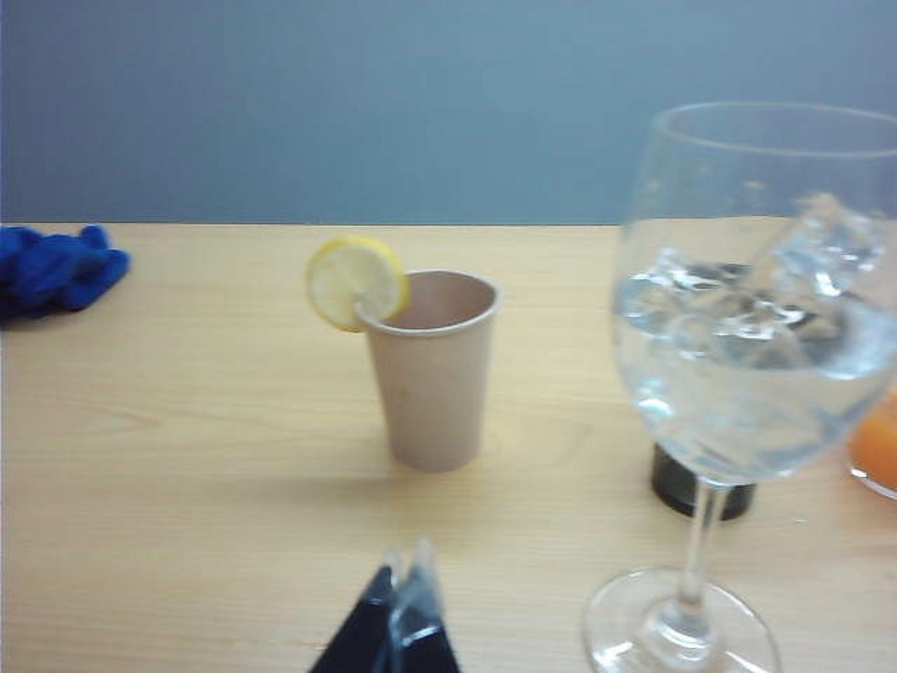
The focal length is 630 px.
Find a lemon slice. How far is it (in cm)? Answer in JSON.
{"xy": [356, 281], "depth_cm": 32.4}
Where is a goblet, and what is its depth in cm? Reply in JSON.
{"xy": [749, 365], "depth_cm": 15.2}
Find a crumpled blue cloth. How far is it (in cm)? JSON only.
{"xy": [55, 267], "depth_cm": 51.0}
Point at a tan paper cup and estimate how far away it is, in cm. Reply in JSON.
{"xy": [433, 368], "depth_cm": 30.6}
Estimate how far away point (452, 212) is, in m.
0.72
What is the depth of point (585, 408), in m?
0.40
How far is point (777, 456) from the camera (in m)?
0.17
